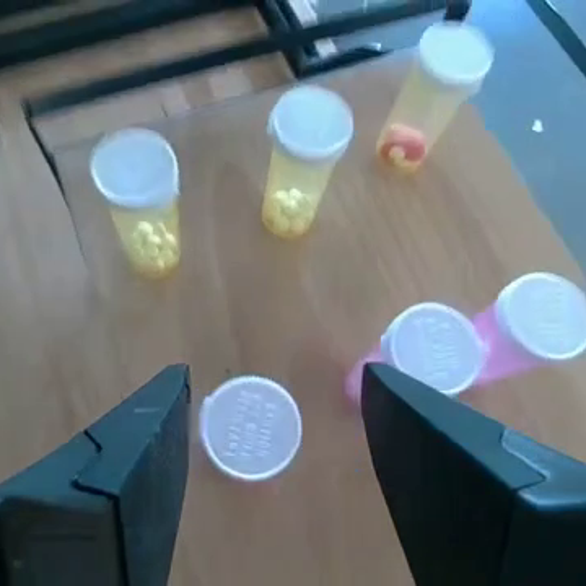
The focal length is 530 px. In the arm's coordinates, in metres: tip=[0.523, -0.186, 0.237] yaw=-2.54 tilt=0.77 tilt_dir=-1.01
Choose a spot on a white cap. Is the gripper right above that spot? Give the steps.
White cap: pixel (544, 311)
Spot straight below the gripper: (237, 476)
Offset right in the picture ≈ 0.079 m
Offset up in the picture ≈ 0.028 m
Picture right, in the arm's axes = (cos(yaw), sin(yaw)) = (cos(-2.54), sin(-2.54)) = (-0.824, -0.566)
Picture up, in the arm's axes = (-sin(yaw), cos(yaw)) = (0.566, -0.824)
Move = offset right · picture right + offset up · picture up = 0.079 · (-0.824, -0.566) + 0.028 · (0.566, -0.824) = (-0.049, -0.068) m
New position = tip + move = (0.523, -0.186) + (-0.049, -0.068) = (0.474, -0.254) m
Distance to move = √((-0.049)² + (-0.068)²) = 0.084 m
Lined up (within 0.02 m)? 0.084 ≥ 0.02, so no
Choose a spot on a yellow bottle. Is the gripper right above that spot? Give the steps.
Yellow bottle: pixel (454, 49)
Spot straight below the gripper: (237, 476)
Offset right in the picture ≈ 0.067 m
Offset up in the picture ≈ 0.125 m
Picture right, in the arm's axes = (cos(yaw), sin(yaw)) = (cos(-2.54), sin(-2.54)) = (-0.824, -0.566)
Picture up, in the arm's axes = (-sin(yaw), cos(yaw)) = (0.566, -0.824)
Move = offset right · picture right + offset up · picture up = 0.067 · (-0.824, -0.566) + 0.125 · (0.566, -0.824) = (0.016, -0.141) m
New position = tip + move = (0.523, -0.186) + (0.016, -0.141) = (0.539, -0.327) m
Distance to move = √(0.016² + (-0.141)²) = 0.142 m
Lined up (within 0.02 m)? 0.142 ≥ 0.02, so no
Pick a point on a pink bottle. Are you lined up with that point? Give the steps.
Pink bottle: pixel (428, 344)
Spot straight below the gripper: (237, 476)
Offset right in the picture ≈ 0.043 m
Offset up in the picture ≈ 0.019 m
Picture right, in the arm's axes = (cos(yaw), sin(yaw)) = (cos(-2.54), sin(-2.54)) = (-0.824, -0.566)
Picture up, in the arm's axes = (-sin(yaw), cos(yaw)) = (0.566, -0.824)
Move = offset right · picture right + offset up · picture up = 0.043 · (-0.824, -0.566) + 0.019 · (0.566, -0.824) = (-0.025, -0.040) m
New position = tip + move = (0.523, -0.186) + (-0.025, -0.040) = (0.498, -0.226) m
Distance to move = √((-0.025)² + (-0.040)²) = 0.047 m
Lined up (within 0.02 m)? 0.047 ≥ 0.02, so no
